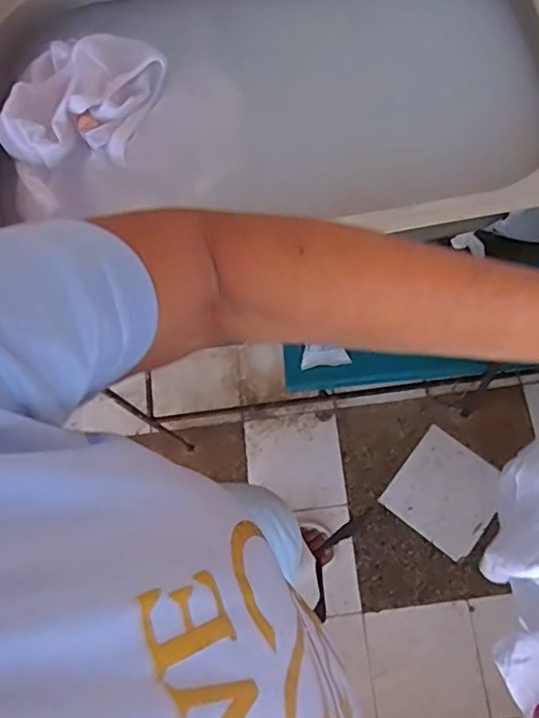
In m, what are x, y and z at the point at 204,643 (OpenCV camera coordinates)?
(-0.020, 0.090, 0.202)

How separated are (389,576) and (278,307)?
1019 mm

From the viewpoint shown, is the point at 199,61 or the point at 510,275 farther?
the point at 199,61

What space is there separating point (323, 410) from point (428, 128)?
69.7cm

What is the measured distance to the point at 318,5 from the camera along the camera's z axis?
2.184ft

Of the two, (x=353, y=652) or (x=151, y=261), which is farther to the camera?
(x=353, y=652)

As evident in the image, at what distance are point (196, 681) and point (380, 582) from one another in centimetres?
107.4

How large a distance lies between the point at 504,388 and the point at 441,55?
78.6cm

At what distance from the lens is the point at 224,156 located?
792 mm

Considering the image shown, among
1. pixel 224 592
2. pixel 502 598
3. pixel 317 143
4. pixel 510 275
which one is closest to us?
pixel 224 592

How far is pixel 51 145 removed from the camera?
0.605 m

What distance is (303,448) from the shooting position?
1296 millimetres

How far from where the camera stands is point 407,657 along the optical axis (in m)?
1.153

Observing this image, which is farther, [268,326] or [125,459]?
[268,326]

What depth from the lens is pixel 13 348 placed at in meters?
0.206

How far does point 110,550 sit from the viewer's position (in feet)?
0.644

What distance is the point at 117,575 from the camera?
19.2 centimetres

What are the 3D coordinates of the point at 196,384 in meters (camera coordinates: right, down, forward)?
(-0.158, 0.055, 1.371)

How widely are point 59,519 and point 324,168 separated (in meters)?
0.688

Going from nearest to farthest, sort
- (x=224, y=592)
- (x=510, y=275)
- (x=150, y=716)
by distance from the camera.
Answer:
(x=150, y=716), (x=224, y=592), (x=510, y=275)

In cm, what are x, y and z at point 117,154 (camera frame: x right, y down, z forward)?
(-15.2, -20.7, 61.8)

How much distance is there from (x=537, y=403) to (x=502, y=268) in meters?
1.079

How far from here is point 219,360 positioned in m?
1.352
